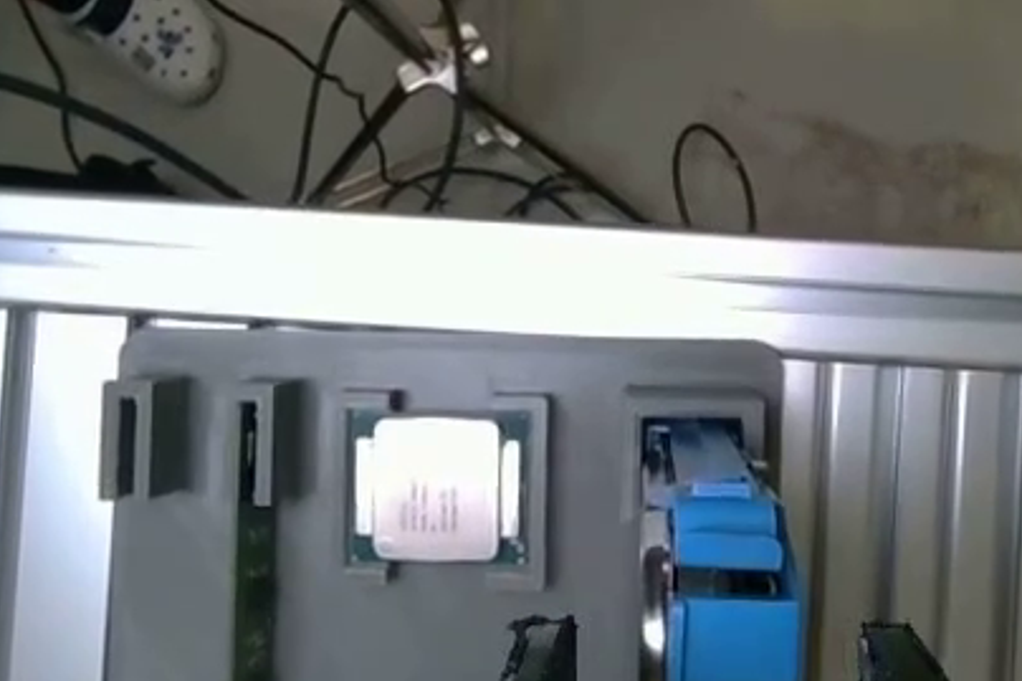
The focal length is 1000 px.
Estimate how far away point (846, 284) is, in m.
0.313
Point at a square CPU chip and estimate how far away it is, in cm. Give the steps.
Position in the image: (438, 487)
Opposite edges: (352, 487), (524, 487)
Span in pixels = 524 − 352 = 172 px
Physical span ≈ 5.1 cm
Distance = focal length × physical span / span in pixels = 1000 × 5.1 / 172 = 29.7 cm
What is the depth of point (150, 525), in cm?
30.5
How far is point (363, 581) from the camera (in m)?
0.300
